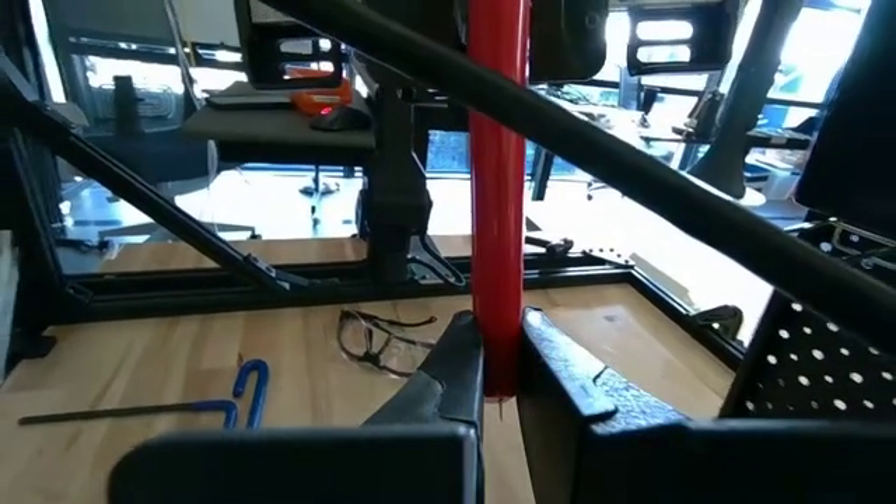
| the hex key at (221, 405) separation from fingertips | 0.372m |
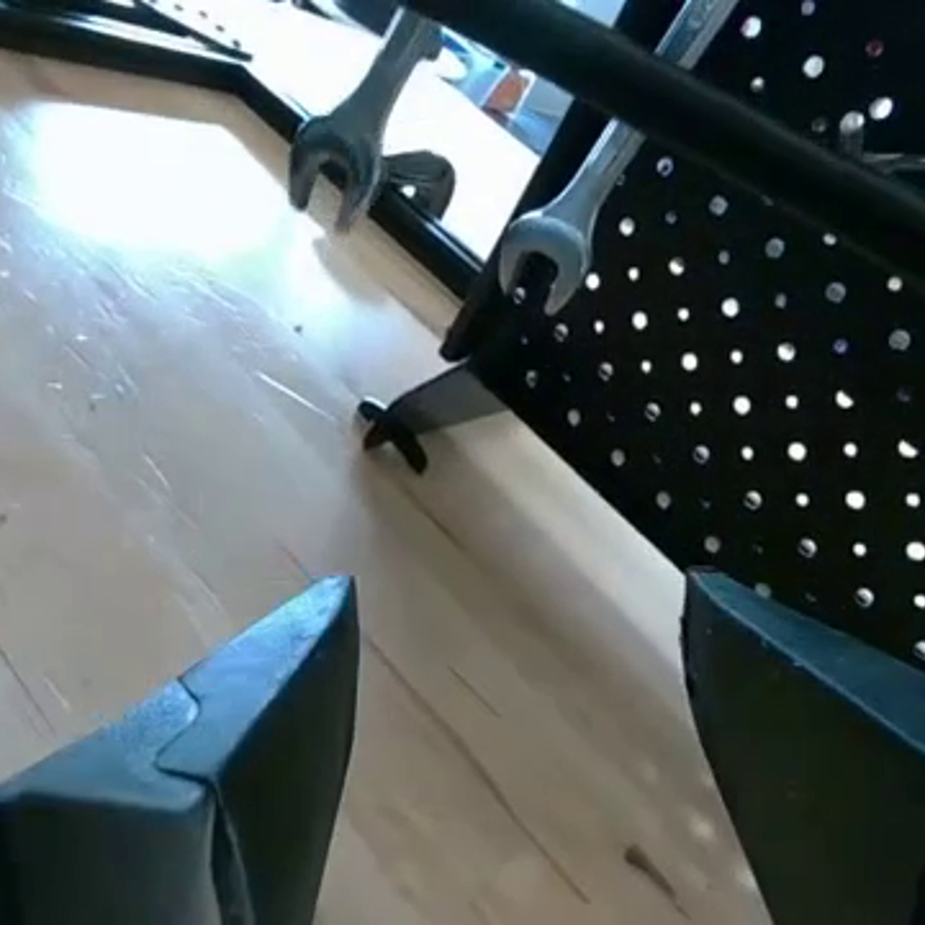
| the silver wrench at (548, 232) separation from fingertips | 0.161m |
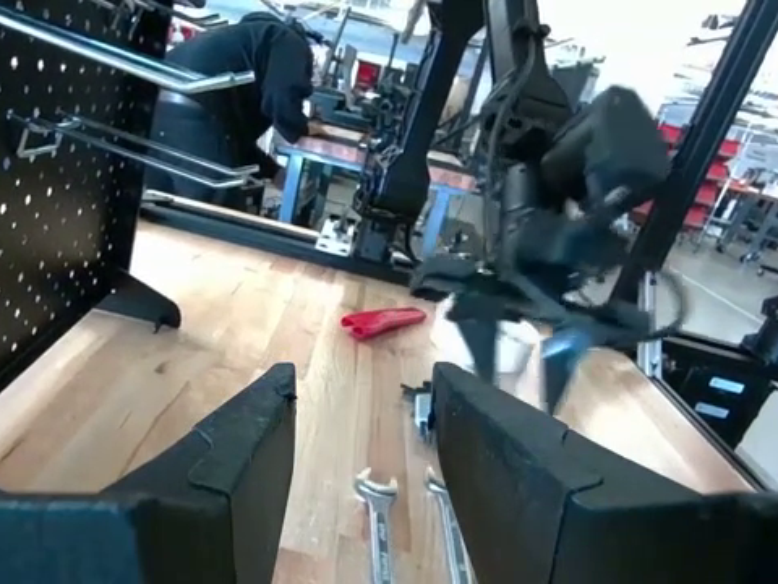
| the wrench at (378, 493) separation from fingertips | 0.256m |
